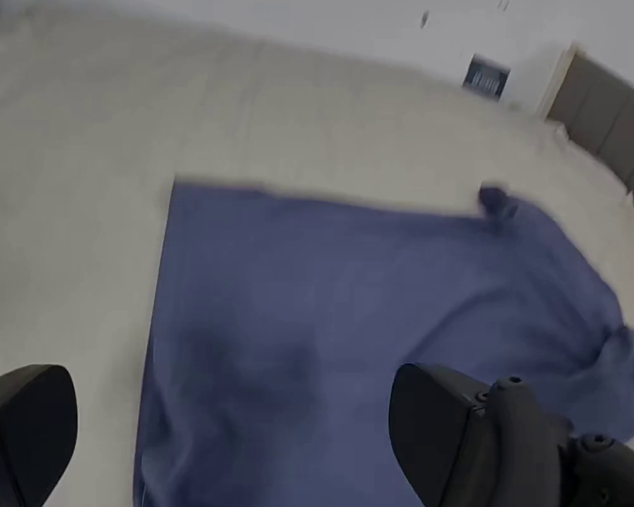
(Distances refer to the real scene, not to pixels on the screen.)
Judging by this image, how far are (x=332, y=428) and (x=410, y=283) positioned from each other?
0.177m

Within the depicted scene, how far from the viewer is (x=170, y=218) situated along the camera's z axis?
0.333 metres

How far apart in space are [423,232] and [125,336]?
34.6 centimetres

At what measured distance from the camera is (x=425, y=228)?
44.2 cm

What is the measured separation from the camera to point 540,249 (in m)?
0.481

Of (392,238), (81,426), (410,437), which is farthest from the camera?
(392,238)

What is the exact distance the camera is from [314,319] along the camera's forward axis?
12.27 inches

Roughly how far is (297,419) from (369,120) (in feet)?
1.796

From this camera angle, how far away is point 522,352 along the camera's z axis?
35.9 cm

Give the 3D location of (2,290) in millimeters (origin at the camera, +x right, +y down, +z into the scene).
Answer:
(-258, 42, 219)

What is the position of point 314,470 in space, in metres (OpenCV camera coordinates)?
(0.006, 0.154, 0.229)

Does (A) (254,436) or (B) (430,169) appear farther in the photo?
(B) (430,169)

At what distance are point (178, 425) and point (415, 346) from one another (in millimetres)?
214

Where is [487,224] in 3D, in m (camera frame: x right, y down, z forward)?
(0.249, -0.034, 0.488)

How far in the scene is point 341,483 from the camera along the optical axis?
228 millimetres

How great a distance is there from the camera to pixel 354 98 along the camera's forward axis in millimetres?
703

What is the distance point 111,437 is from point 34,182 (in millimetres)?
290

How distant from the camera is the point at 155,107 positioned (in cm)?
46.6

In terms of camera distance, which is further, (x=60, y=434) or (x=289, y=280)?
(x=289, y=280)

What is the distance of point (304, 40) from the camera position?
3.298ft

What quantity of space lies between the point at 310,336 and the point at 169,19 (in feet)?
3.631

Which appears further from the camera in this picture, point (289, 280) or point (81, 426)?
point (289, 280)

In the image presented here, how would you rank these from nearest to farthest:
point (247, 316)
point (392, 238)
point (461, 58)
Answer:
point (247, 316)
point (392, 238)
point (461, 58)
